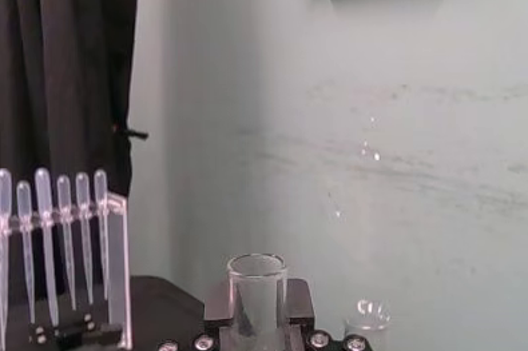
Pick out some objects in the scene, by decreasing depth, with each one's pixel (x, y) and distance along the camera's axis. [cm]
plastic dropper pipette: [100, 187]; 63.5 cm
plastic dropper pipette: [23, 191]; 57.1 cm

